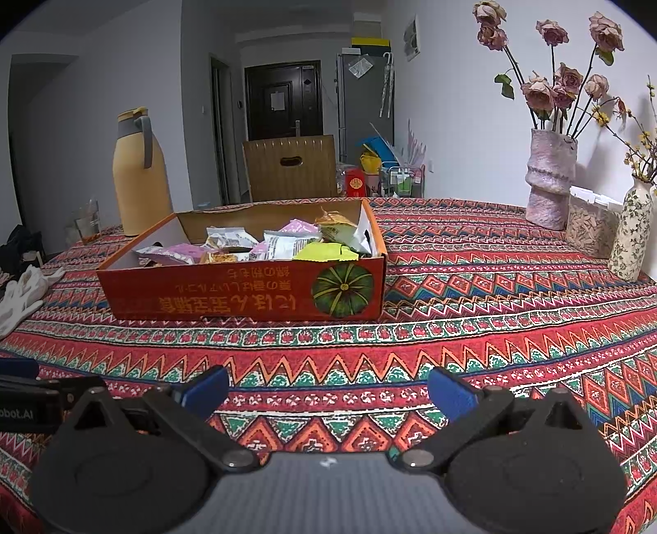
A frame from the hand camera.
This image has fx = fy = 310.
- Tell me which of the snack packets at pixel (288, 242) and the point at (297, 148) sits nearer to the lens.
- the snack packets at pixel (288, 242)
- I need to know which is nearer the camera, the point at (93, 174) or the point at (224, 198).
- the point at (93, 174)
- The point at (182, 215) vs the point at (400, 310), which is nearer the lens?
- the point at (400, 310)
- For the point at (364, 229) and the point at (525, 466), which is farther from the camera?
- the point at (364, 229)
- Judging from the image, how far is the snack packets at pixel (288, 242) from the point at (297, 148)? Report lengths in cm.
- 107.4 centimetres
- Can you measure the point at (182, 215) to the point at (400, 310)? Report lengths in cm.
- 39.8 centimetres
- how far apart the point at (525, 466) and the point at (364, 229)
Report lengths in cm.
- 40.5 centimetres
